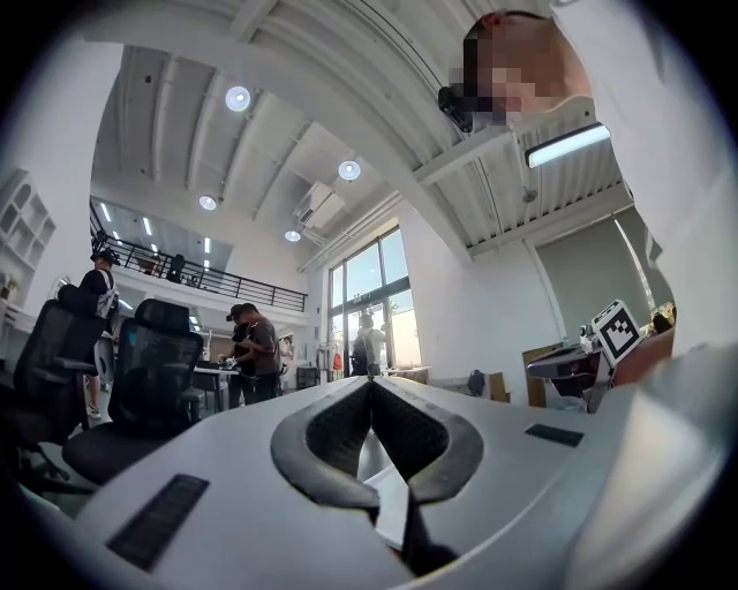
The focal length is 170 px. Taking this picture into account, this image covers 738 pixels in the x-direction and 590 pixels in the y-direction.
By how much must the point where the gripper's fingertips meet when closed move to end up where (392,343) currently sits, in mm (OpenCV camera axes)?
(570, 1147, 3966)

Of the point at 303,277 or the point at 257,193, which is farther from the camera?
the point at 303,277

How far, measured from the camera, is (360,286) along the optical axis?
5.468m

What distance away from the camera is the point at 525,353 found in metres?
2.097

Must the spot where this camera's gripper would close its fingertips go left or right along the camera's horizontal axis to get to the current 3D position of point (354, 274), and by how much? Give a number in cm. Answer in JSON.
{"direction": "left", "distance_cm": 47.3}

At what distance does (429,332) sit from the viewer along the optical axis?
3264mm

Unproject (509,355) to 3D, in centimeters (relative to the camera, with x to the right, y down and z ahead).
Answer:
(223.2, 98.0, 225.9)

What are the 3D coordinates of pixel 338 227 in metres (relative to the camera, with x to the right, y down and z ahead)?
(-1.124, -2.496, 6.275)

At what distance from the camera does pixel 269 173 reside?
14.741ft

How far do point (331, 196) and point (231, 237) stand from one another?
4019 mm

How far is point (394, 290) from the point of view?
445.9 cm

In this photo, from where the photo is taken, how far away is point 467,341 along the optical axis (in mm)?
2760

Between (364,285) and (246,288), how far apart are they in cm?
411.7

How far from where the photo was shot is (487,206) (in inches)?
82.49

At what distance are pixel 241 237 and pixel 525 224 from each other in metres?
8.140

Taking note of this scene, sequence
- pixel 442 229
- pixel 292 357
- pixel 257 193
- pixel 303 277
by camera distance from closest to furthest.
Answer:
pixel 442 229 < pixel 257 193 < pixel 292 357 < pixel 303 277

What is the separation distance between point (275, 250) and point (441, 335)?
6.613m

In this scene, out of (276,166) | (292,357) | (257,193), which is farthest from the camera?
(292,357)

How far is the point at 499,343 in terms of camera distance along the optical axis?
7.885 ft

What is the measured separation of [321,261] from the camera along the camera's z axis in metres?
6.638

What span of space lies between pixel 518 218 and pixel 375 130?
105.91 inches

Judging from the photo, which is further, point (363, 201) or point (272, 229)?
point (272, 229)

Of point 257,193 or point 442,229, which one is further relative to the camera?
point 257,193

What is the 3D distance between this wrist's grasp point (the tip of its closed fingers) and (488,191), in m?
2.698

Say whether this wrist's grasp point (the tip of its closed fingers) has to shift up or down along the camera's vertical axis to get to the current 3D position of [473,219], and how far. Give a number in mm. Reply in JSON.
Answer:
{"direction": "up", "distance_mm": 1205}

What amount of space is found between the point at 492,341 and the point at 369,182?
17.355ft

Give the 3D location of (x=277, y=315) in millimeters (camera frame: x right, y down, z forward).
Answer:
(-3172, 740, 5678)
